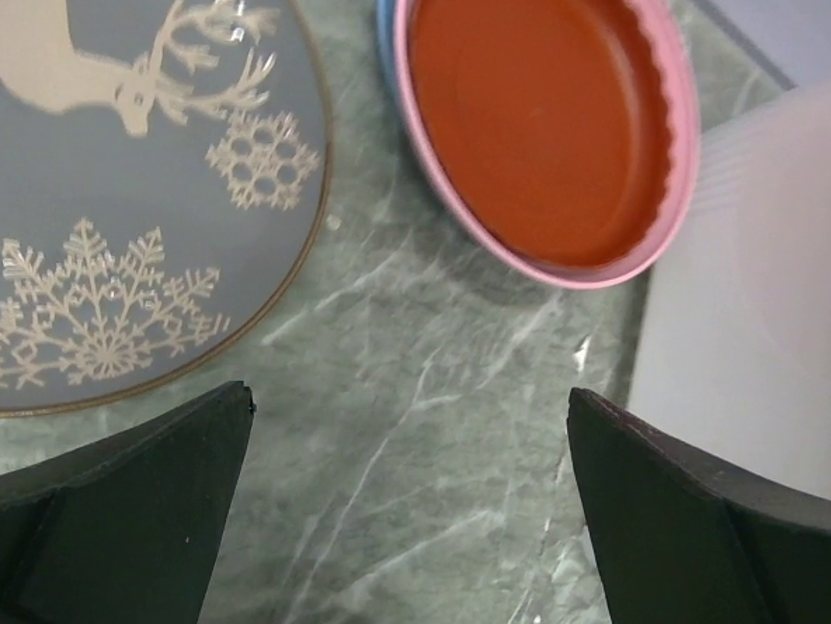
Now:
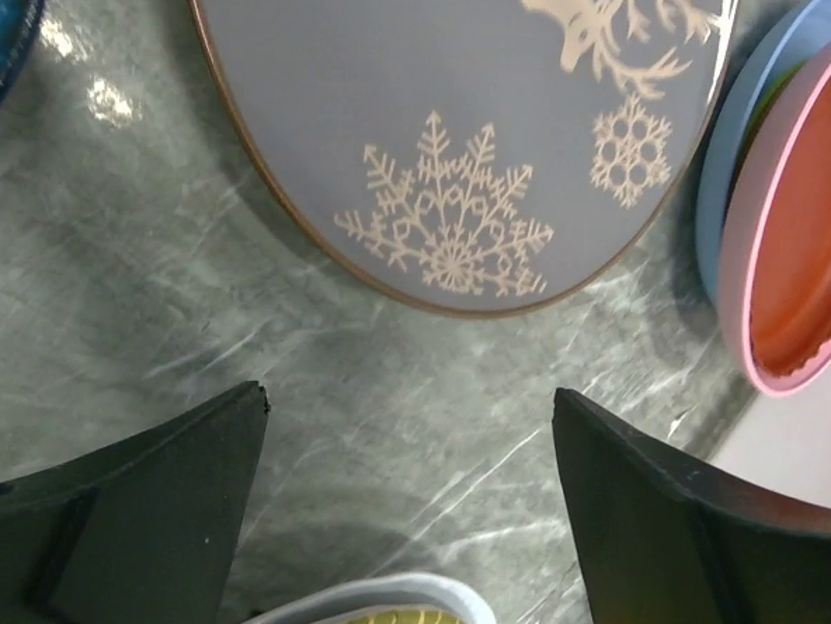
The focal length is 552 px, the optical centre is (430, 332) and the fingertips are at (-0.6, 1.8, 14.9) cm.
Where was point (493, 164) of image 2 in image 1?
[109, 248]
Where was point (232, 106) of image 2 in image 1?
out of view
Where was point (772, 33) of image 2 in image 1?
out of view
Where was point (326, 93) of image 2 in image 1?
out of view
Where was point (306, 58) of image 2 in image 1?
out of view
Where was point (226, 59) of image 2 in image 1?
out of view
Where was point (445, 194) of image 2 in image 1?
[65, 299]
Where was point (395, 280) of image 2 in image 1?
[30, 399]
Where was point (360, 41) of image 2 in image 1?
out of view
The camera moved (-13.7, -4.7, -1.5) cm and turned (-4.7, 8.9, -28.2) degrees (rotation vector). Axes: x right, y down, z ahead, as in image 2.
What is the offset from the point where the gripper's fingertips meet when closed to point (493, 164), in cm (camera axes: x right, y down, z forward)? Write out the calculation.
In image 1: (109, 248)
Lens distortion: small
With the camera's turn undone = (109, 248) rotated by (4.7, -8.9, 28.2) degrees = (78, 7)
Parallax in x = 78 - 493 = -415 px
Pixels from centre = 78 - 430 = -352 px
Depth = (focal length · move right - pixels from centre · move ahead) / parallax = (552 · (-13.7) - (-352) · (-1.5)) / (-415) = (-7562.4 - 528) / (-415) = -8090.4 / (-415) = 19.5 cm
Right of the camera = (x - centre x) · depth / focal length = (493 - 430) · 19.5 / 552 = 2.2 cm
Down from the camera = (y - centre y) · depth / focal length = (164 - 332) · 19.5 / 552 = -5.9 cm
From the fingertips = (right, down, depth) - fingertips = (2.2, -5.9, 19.5) - (-0.6, 1.8, 14.9) = (2.8, -7.7, 4.6) cm
Would closing now pinch that exact spot? no
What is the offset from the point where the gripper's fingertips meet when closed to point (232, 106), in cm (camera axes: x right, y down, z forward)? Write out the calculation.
In image 1: out of view, so can't triangulate
Estimated depth ≈ 13.5 cm
Right of the camera = (x - centre x) · depth / focal length = (232 - 430) · 13.5 / 552 = -4.8 cm
Down from the camera = (y - centre y) · depth / focal length = (106 - 332) · 13.5 / 552 = -5.5 cm
From the fingertips = (right, down, depth) - fingertips = (-4.8, -5.5, 13.5) - (-0.6, 1.8, 14.9) = (-4.2, -7.3, -1.4) cm
Would closing now pinch that exact spot? no
